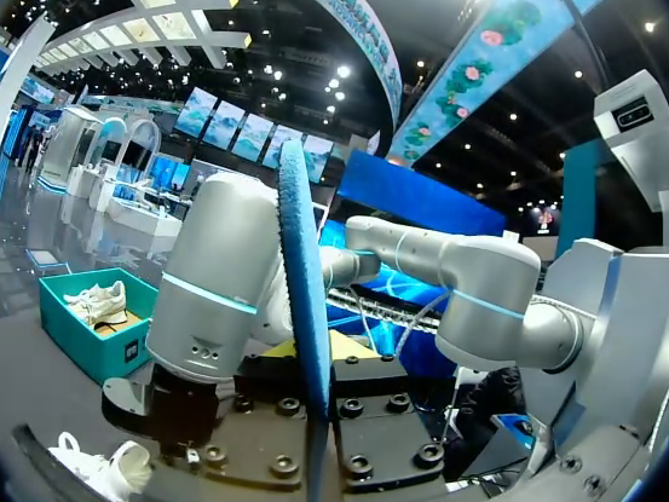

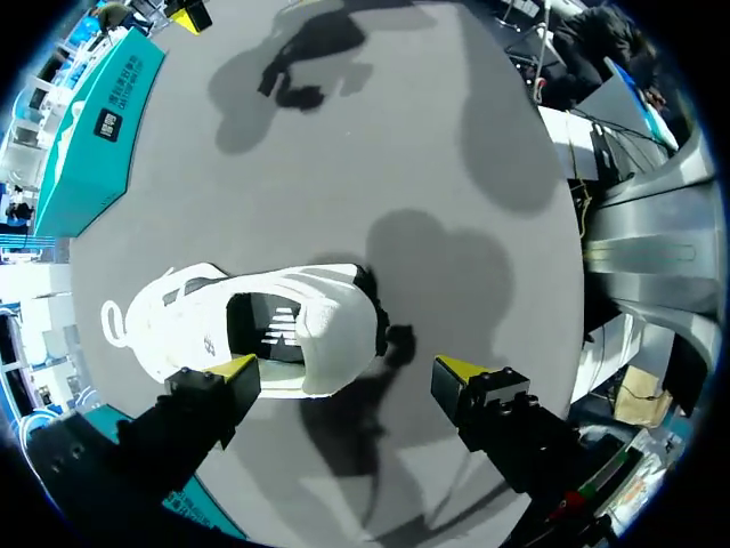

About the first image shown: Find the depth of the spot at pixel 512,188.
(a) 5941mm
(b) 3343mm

(a) 5941mm

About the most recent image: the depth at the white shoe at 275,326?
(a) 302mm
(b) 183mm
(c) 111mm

(b) 183mm

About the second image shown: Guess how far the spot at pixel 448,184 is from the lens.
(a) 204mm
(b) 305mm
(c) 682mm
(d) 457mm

(a) 204mm

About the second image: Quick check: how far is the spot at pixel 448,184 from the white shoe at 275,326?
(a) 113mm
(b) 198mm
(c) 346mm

(b) 198mm

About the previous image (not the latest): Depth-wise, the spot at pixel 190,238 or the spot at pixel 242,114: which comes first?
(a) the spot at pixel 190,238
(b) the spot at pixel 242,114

(a) the spot at pixel 190,238

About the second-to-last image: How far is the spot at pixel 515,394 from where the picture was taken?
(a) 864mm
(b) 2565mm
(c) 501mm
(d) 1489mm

(a) 864mm

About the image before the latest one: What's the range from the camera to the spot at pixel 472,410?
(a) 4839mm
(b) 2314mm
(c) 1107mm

(c) 1107mm

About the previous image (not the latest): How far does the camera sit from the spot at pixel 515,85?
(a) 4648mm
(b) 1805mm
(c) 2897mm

(c) 2897mm

